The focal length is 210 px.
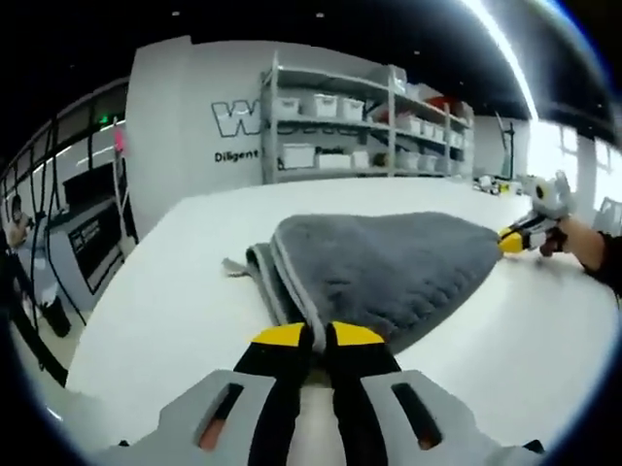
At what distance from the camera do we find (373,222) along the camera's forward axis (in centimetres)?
25.0

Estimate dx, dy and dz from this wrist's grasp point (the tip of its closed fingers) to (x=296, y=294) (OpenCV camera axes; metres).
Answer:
(-0.010, -0.006, 0.016)

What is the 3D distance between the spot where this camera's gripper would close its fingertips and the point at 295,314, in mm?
18

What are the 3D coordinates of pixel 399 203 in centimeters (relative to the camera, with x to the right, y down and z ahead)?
(24.0, -8.1, 54.0)

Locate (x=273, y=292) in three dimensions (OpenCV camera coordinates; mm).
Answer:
(-32, 48, 156)

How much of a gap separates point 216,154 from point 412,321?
8.180 ft

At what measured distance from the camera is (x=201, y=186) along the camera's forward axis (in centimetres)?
210.9

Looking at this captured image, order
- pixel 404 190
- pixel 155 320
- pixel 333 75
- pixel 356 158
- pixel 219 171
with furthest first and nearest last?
pixel 356 158 → pixel 219 171 → pixel 333 75 → pixel 404 190 → pixel 155 320

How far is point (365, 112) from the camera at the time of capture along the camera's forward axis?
8.758ft

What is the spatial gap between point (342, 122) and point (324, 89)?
32.45 inches

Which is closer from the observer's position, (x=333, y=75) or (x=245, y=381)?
(x=245, y=381)

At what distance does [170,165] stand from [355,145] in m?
2.497

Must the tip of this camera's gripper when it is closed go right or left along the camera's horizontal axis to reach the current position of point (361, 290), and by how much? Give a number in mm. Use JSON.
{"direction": "right", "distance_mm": 38}

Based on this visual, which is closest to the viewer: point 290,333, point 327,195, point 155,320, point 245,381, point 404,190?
point 245,381

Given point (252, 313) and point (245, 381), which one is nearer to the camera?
point (245, 381)

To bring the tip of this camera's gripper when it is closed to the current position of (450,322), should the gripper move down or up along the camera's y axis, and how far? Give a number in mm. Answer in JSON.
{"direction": "down", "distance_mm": 30}

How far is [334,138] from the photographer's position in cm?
266.0

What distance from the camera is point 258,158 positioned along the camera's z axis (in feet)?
7.605

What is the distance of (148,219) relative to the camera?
1828 millimetres

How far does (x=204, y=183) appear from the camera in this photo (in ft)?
6.931

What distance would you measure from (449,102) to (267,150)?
4540mm

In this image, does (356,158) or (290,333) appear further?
(356,158)

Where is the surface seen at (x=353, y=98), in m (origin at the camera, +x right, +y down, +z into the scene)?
(0.562, -1.934, 2.490)

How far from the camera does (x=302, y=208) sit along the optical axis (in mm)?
488

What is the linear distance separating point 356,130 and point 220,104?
1923 mm

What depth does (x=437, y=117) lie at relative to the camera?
2.924 meters

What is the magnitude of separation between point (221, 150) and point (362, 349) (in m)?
2.510
